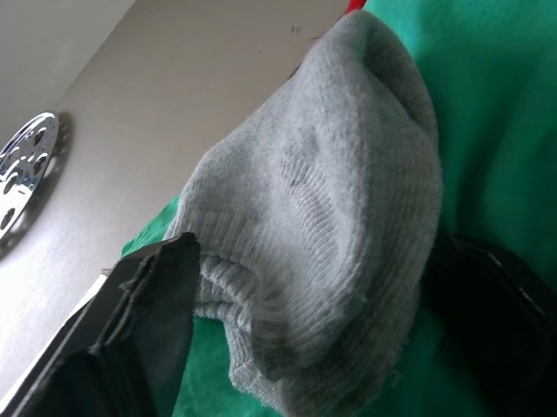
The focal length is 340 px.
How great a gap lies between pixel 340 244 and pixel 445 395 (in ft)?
0.137

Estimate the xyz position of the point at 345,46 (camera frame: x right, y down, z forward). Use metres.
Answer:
(0.015, -0.036, 0.075)

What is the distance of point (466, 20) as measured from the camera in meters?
0.096

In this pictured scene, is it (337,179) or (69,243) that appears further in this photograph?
(69,243)

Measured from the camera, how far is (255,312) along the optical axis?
0.287 ft

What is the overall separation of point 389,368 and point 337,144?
0.046m

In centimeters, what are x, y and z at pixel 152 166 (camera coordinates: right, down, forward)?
(-8.8, -3.0, 23.9)

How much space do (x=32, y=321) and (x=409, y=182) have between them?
293 mm

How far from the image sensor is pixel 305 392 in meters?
0.070

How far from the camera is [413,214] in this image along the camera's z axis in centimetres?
6.6

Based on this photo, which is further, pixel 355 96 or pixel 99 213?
pixel 99 213

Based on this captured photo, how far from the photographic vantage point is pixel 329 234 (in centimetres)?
7.1

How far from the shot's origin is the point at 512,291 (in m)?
0.063

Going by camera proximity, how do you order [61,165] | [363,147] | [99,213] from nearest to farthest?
[363,147] → [99,213] → [61,165]

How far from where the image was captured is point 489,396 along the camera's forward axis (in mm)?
68

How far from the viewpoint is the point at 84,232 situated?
0.259 m

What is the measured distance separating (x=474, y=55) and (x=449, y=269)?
2.36 inches
